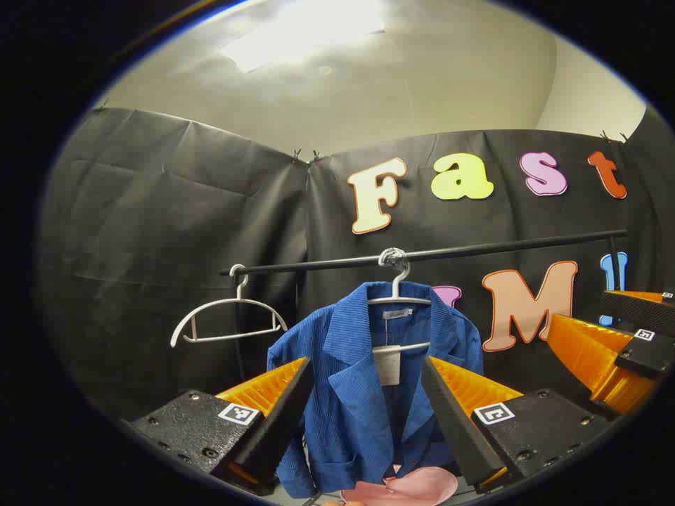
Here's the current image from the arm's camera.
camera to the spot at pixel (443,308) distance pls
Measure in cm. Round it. About 33 centimeters from the camera.
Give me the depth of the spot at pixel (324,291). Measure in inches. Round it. Somewhere near 36 inches.
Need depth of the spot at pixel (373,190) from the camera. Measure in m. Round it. I'd say 0.87 meters.
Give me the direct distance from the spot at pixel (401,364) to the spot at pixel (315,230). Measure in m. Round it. The distance is about 0.77 meters.
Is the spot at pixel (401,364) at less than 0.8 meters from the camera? Yep.
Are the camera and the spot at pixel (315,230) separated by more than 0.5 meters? Yep.
